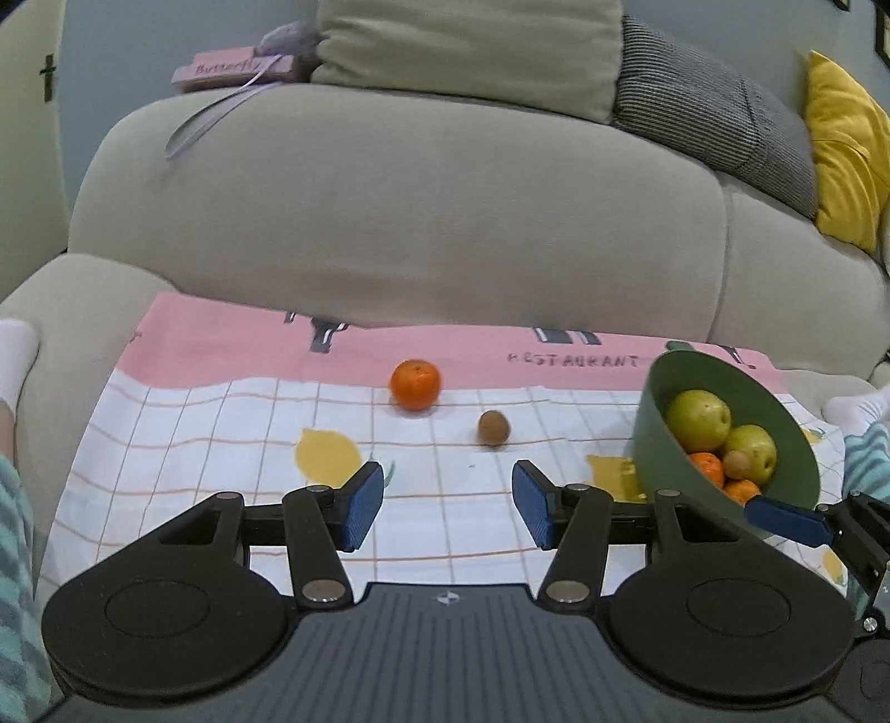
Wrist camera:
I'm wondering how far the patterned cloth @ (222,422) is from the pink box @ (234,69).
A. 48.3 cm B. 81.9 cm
A.

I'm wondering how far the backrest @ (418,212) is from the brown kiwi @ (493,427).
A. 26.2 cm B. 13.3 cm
A.

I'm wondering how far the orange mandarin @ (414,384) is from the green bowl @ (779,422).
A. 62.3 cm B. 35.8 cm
B.

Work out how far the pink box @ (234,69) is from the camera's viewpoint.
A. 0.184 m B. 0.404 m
B.

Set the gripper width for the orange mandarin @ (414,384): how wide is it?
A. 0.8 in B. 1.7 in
B.

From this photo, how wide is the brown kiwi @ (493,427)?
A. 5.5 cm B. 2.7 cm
B.

